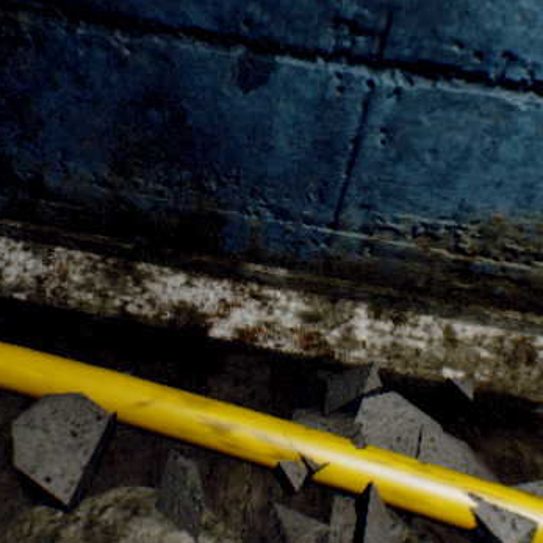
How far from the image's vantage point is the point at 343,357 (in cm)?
106

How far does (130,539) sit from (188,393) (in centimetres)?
25

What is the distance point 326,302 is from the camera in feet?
3.45

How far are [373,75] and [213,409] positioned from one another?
0.62 meters

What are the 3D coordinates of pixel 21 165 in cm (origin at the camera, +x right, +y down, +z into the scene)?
(-50, -21, 94)

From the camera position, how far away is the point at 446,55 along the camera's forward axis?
73 cm

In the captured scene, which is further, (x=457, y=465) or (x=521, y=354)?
(x=521, y=354)

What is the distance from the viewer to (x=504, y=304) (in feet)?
3.39

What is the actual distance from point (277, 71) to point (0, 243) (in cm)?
71

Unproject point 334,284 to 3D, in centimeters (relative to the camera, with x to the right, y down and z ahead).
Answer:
(12, 2, 103)

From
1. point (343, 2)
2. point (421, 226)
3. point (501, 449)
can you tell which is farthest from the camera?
point (501, 449)

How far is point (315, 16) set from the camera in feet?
2.32

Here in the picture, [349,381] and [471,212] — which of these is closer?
[471,212]

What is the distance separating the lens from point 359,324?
1.05 metres

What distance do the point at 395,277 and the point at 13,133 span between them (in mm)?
791

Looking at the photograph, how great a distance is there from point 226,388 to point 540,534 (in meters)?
0.56

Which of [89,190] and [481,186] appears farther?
[89,190]

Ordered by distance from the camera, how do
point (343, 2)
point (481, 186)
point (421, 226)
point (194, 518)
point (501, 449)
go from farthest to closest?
point (501, 449) > point (421, 226) > point (481, 186) > point (194, 518) > point (343, 2)

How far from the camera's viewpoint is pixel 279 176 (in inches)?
35.3

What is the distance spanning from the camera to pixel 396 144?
0.83 metres

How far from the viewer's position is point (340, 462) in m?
0.88

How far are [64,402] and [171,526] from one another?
0.27 metres

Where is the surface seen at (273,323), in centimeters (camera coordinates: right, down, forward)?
(0, 10, 106)
